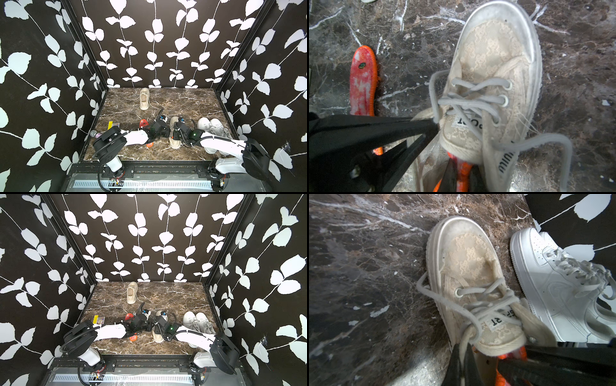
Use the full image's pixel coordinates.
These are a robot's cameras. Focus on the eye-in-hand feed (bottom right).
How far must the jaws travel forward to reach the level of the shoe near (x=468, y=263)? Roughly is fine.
0.07 metres

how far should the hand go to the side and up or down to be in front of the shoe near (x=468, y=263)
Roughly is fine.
0.01 metres to the right, 0.05 metres up

